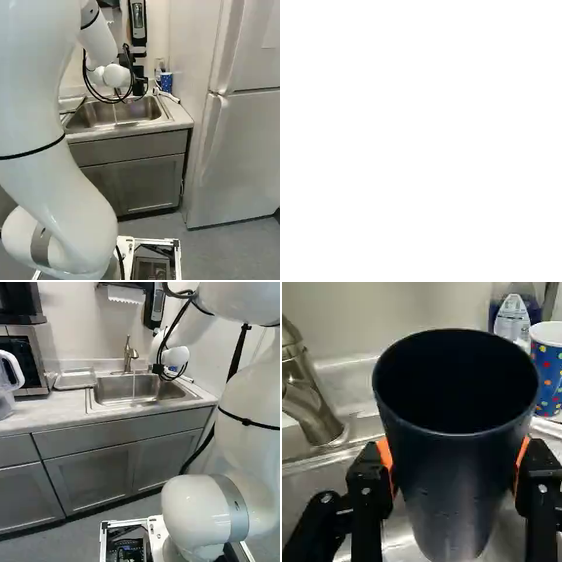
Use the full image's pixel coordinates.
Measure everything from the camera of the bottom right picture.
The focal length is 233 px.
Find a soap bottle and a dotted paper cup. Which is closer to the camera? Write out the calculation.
Soap bottle: at (512, 315), depth ~ 38.0 cm
Dotted paper cup: at (558, 366), depth ~ 33.4 cm
Comparison: 33.4 < 38.0
Closer: dotted paper cup
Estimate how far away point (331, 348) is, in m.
0.408
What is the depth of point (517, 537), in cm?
36.0
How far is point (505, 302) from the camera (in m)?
0.375
